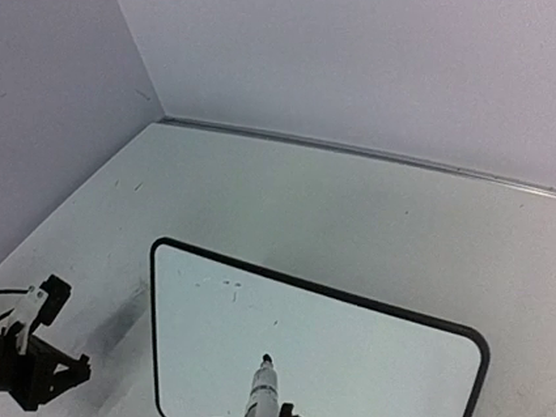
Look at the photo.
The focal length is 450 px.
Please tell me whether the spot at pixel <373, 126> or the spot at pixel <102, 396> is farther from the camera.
the spot at pixel <373, 126>
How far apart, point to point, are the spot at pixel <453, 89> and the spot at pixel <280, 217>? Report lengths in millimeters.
323 mm
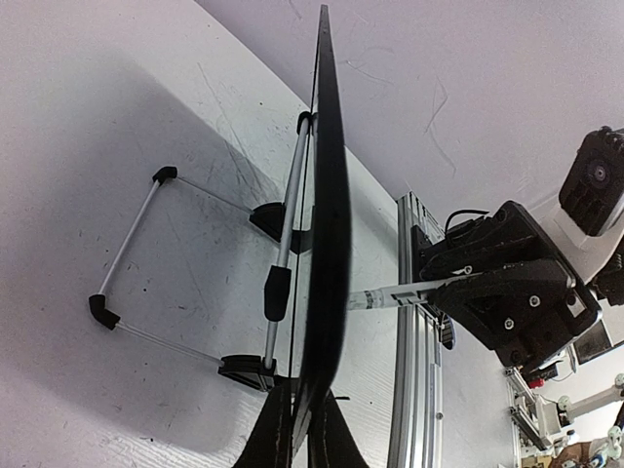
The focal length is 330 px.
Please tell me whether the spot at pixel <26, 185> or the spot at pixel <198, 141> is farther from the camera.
the spot at pixel <198, 141>
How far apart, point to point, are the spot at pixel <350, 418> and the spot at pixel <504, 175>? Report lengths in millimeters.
585 mm
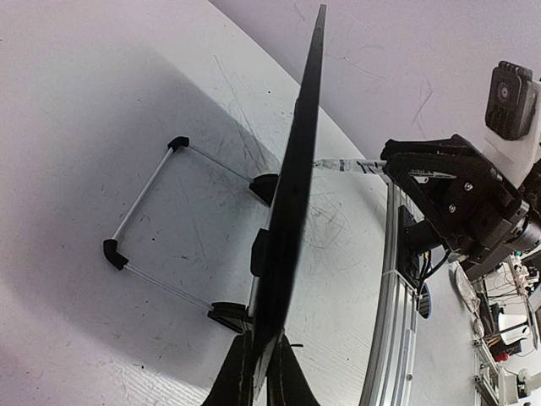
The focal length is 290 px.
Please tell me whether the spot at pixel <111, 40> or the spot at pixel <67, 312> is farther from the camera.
the spot at pixel <111, 40>
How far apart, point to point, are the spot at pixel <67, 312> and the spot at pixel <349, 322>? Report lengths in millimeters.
318 mm
